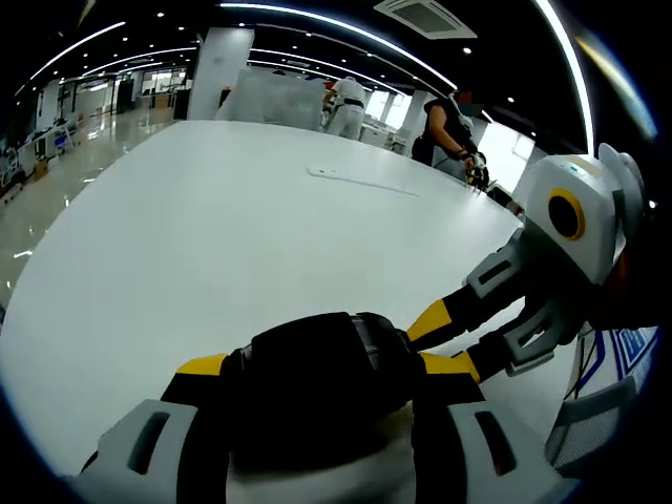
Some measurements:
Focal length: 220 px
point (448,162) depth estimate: 1.24 metres.
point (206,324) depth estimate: 0.14 metres.
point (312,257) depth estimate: 0.24 metres.
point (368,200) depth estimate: 0.42 metres.
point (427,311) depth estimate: 0.14 metres.
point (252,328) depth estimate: 0.15 metres.
